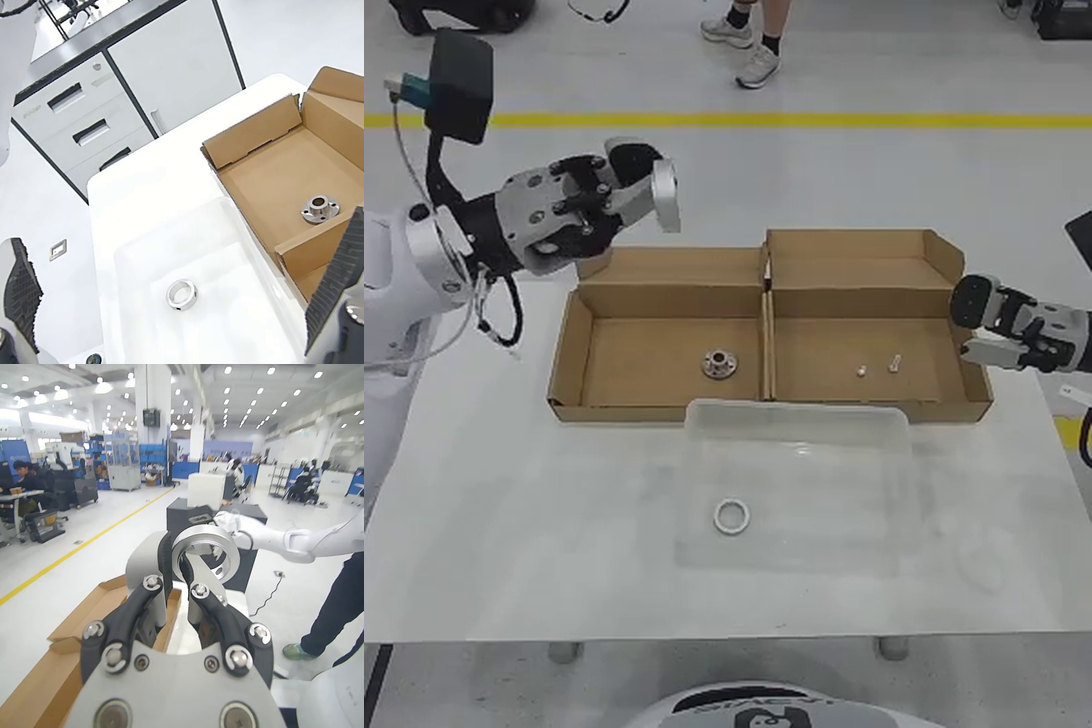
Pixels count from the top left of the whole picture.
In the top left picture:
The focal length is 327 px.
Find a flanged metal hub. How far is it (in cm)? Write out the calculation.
Pixel: (317, 208)
Edges: (303, 216), (334, 201)
Size in the image = √((334 − 303)² + (216 − 201)²) = 34 px
Actual size ≈ 5.3 cm
Distance from the camera = focal length × actual size ÷ size in the image = 327 × 5.3 ÷ 34 = 51.0 cm
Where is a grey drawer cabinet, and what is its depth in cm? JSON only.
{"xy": [128, 98], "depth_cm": 106.6}
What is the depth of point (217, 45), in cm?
103.8
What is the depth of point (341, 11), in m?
2.383
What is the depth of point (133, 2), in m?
1.140
